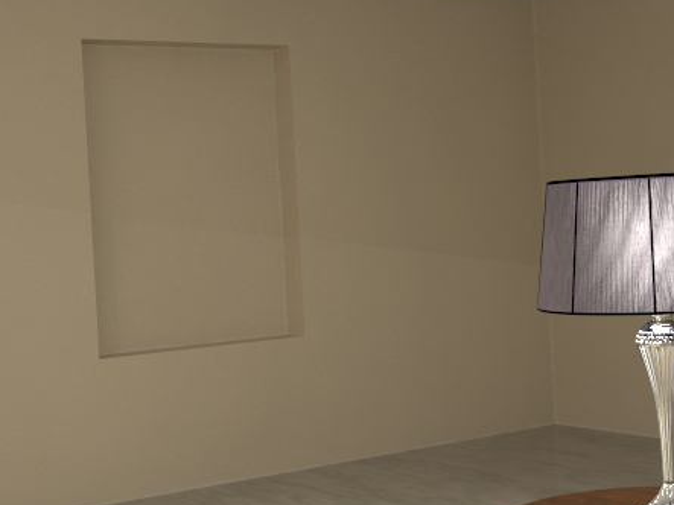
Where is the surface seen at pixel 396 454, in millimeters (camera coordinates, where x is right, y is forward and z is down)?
(282, 6454, 962)

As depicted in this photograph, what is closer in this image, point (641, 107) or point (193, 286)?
point (193, 286)

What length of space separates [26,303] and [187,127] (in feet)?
3.72

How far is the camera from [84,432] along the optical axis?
219 inches

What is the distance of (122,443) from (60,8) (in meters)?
1.83

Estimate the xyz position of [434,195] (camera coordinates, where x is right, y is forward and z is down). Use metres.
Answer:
(0.48, 6.64, -0.28)

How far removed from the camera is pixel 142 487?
5.71m

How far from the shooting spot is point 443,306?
667 centimetres

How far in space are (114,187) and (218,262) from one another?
608 mm

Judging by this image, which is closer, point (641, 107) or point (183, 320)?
point (183, 320)

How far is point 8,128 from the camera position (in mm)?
5384

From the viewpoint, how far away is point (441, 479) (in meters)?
5.78

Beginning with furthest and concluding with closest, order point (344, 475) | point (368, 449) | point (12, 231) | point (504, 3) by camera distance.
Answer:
1. point (504, 3)
2. point (368, 449)
3. point (344, 475)
4. point (12, 231)

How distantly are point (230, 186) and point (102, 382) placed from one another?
1.11m

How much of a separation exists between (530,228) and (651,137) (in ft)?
2.85

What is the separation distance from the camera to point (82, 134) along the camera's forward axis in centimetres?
557

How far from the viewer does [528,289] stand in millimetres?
6997

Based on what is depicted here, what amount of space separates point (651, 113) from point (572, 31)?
675 mm

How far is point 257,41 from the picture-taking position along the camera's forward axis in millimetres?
6063

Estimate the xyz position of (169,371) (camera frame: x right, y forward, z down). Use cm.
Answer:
(-72, 579, 51)

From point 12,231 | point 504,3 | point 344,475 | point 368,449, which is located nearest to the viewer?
point 12,231

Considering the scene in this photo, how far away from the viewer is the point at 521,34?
699 centimetres
